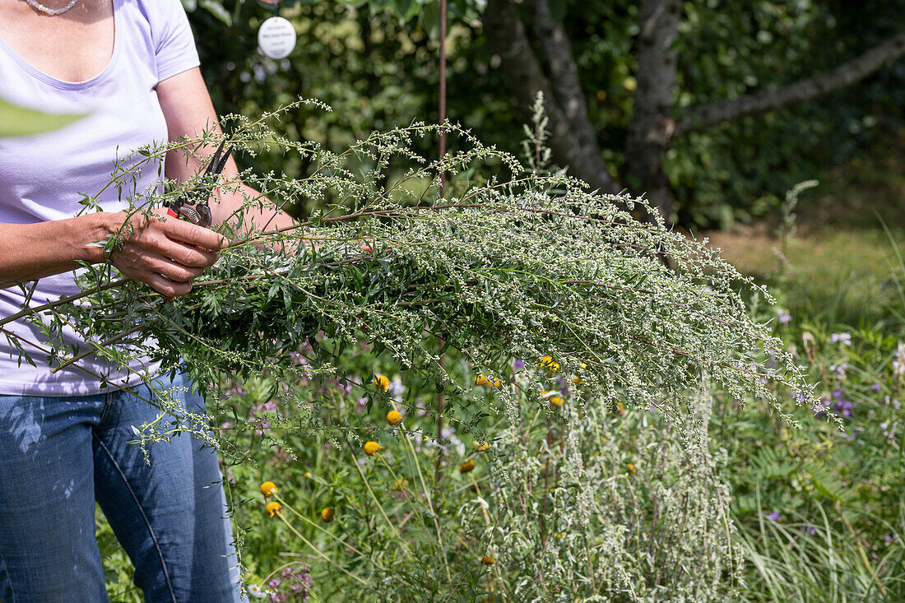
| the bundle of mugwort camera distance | 136 cm. |
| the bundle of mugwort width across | 35 cm. |
